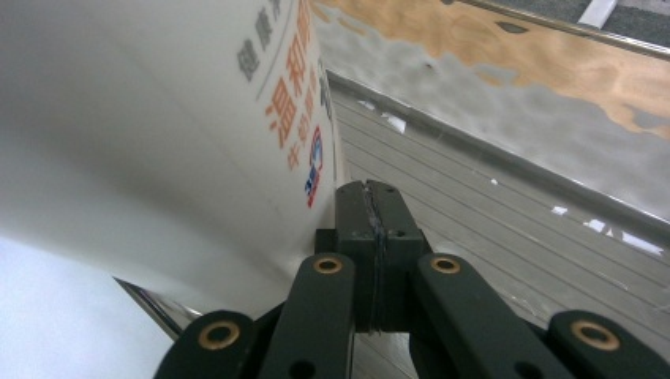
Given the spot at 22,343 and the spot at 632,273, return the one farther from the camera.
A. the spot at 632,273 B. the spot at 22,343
B
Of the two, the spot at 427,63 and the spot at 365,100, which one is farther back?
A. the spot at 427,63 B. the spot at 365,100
B
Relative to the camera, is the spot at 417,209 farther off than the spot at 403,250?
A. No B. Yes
B
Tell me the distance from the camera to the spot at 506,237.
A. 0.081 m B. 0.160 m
B
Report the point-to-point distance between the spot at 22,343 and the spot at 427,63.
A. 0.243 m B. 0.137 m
A
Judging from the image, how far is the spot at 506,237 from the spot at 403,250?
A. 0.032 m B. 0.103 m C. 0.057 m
B
